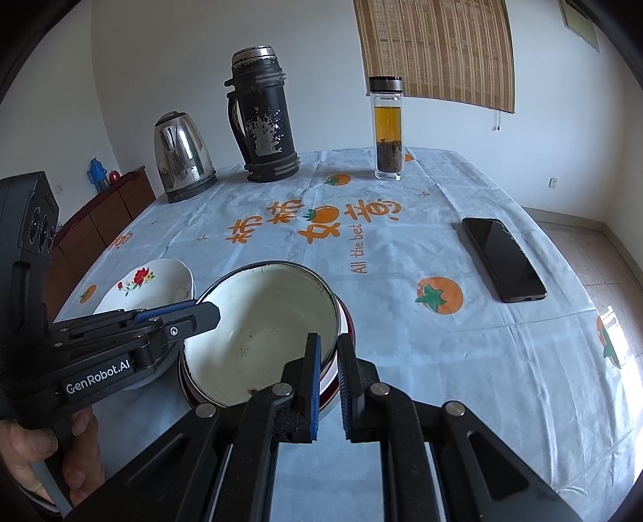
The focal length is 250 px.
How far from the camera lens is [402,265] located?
0.278m

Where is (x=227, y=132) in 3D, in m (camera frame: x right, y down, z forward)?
(-0.757, -1.133, 1.593)

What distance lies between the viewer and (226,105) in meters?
1.434

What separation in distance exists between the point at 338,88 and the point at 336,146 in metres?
0.450

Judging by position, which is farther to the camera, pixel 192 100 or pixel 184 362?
pixel 192 100

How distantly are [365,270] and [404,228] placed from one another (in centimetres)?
10.2

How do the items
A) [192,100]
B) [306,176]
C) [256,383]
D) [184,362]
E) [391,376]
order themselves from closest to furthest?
[184,362] < [256,383] < [391,376] < [306,176] < [192,100]

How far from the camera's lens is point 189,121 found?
0.488 metres

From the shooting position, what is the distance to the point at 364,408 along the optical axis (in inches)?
2.87

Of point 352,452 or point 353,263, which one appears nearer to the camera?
point 352,452

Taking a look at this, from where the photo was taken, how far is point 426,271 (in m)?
0.266

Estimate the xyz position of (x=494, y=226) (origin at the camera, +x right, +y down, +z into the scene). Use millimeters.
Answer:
(257, -75, 303)

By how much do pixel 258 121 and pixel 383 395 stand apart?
543mm

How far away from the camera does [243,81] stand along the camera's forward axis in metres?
0.373

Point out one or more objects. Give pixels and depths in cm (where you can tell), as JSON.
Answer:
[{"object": "persimmon-print tablecloth", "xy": [402, 321], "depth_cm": 22.3}, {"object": "red-banded bowl", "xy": [328, 395], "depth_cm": 12.5}, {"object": "steel kettle", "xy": [181, 157], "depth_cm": 50.8}, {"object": "worn black thermos", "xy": [263, 121], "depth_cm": 43.8}, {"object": "glass tea bottle", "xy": [388, 129]}, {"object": "black phone", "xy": [504, 259], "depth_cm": 25.4}]

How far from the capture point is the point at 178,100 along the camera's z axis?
1368 millimetres

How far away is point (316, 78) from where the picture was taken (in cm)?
128.0

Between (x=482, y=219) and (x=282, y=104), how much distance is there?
18.12 inches
